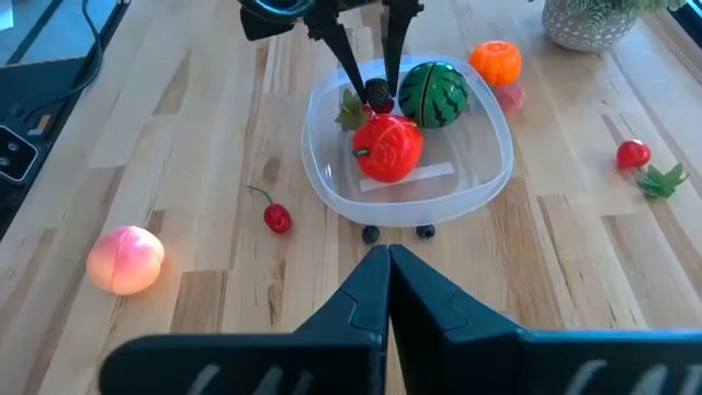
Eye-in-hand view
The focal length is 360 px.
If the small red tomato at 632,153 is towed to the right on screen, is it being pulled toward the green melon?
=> No
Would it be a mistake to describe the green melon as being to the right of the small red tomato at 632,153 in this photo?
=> Yes
